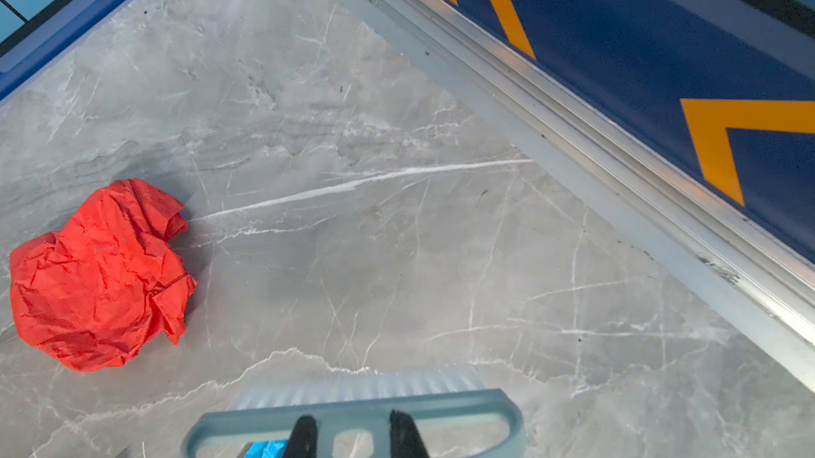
grip width for the red scrap @ x=101, y=290 = 0.105 metres
